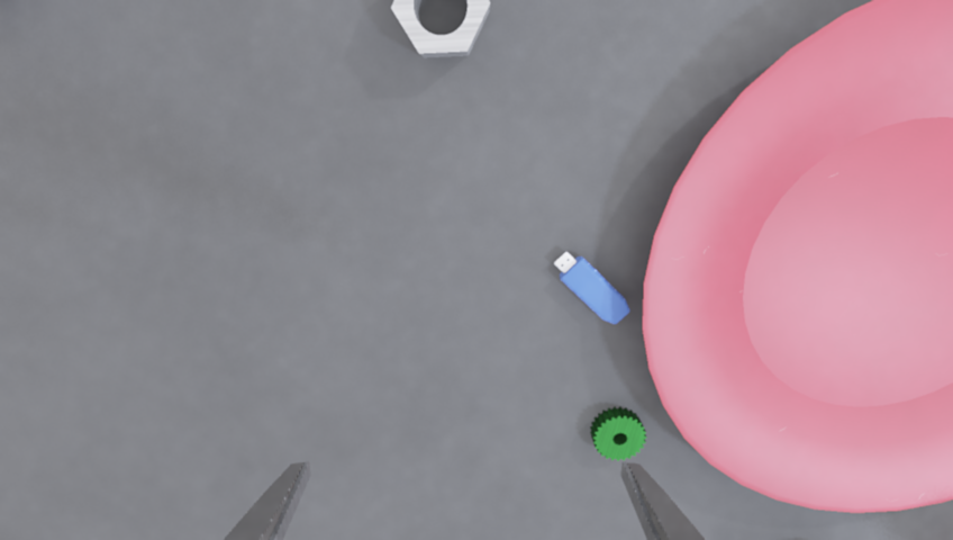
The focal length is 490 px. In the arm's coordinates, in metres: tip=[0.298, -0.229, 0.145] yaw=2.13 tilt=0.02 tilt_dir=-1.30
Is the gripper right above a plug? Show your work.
Plug: pixel (591, 288)
Where the gripper would land: (472, 319)
Gap right in the image ≈ 0.055 m
Gap up in the image ≈ 0.020 m
Image right, in the arm's axes = (cos(yaw), sin(yaw)) = (cos(2.13), sin(2.13)) = (-0.531, 0.848)
Image up, in the arm's axes = (-sin(yaw), cos(yaw)) = (-0.848, -0.531)
Move = gap right × image right + gap up × image up = 0.055 × (-0.531, 0.848) + 0.020 × (-0.848, -0.531) = (-0.046, 0.036) m
New position = tip + move = (0.298, -0.229) + (-0.046, 0.036) = (0.252, -0.193) m
Length of the move = √((-0.046)² + 0.036²) = 0.058 m
Lined up (within 0.02 m)? 0.058 ≥ 0.02, so no
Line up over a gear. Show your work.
Gear: pixel (625, 437)
Where the gripper would land: (472, 319)
Gap right in the image ≈ 0.080 m
Gap up in the image ≈ -0.062 m
Image right, in the arm's axes = (cos(yaw), sin(yaw)) = (cos(2.13), sin(2.13)) = (-0.531, 0.848)
Image up, in the arm's axes = (-sin(yaw), cos(yaw)) = (-0.848, -0.531)
Move = gap right × image right + gap up × image up = 0.080 × (-0.531, 0.848) + (-0.062) × (-0.848, -0.531) = (0.010, 0.101) m
New position = tip + move = (0.298, -0.229) + (0.010, 0.101) = (0.308, -0.128) m
Length of the move = √(0.010² + 0.101²) = 0.101 m
Lined up before moving (within 0.02 m)? 0.101 ≥ 0.02, so no
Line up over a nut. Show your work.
Nut: pixel (446, 43)
Where the gripper would land: (472, 319)
Gap right in the image ≈ -0.011 m
Gap up in the image ≈ 0.122 m
Image right, in the arm's axes = (cos(yaw), sin(yaw)) = (cos(2.13), sin(2.13)) = (-0.531, 0.848)
Image up, in the arm's axes = (-sin(yaw), cos(yaw)) = (-0.848, -0.531)
Move = gap right × image right + gap up × image up = -0.011 × (-0.531, 0.848) + 0.122 × (-0.848, -0.531) = (-0.098, -0.074) m
New position = tip + move = (0.298, -0.229) + (-0.098, -0.074) = (0.200, -0.303) m
Length of the move = √((-0.098)² + (-0.074)²) = 0.123 m
Lined up before moving (within 0.02 m)? 0.123 ≥ 0.02, so no
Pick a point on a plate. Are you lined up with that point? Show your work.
Plate: pixel (819, 271)
Where the gripper would land: (472, 319)
Gap right in the image ≈ 0.161 m
Gap up in the image ≈ 0.029 m
Image right, in the arm's axes = (cos(yaw), sin(yaw)) = (cos(2.13), sin(2.13)) = (-0.531, 0.848)
Image up, in the arm's axes = (-sin(yaw), cos(yaw)) = (-0.848, -0.531)
Move = gap right × image right + gap up × image up = 0.161 × (-0.531, 0.848) + 0.029 × (-0.848, -0.531) = (-0.110, 0.121) m
New position = tip + move = (0.298, -0.229) + (-0.110, 0.121) = (0.188, -0.108) m
Length of the move = √((-0.110)² + 0.121²) = 0.164 m
Lined up (within 0.02 m)? 0.164 ≥ 0.02, so no
